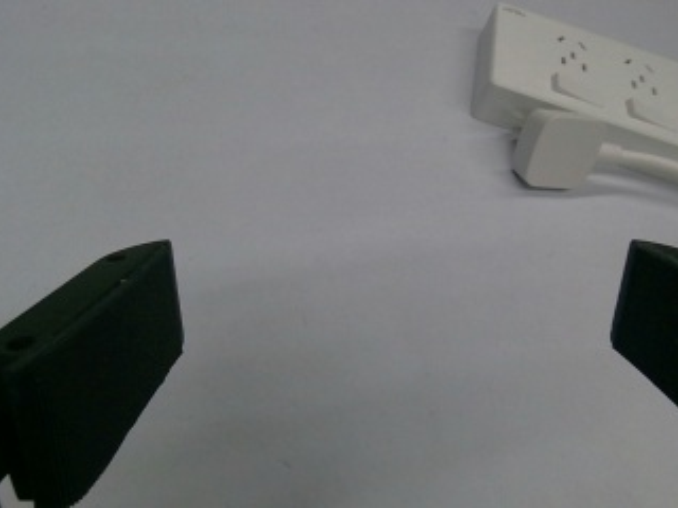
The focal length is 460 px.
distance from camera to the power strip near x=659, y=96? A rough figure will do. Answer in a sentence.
That's 25 centimeters.
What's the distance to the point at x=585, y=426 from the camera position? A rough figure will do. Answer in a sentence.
The camera is 17 centimeters from the point at x=585, y=426.
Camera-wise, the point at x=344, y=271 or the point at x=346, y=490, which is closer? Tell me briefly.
Looks like the point at x=346, y=490.
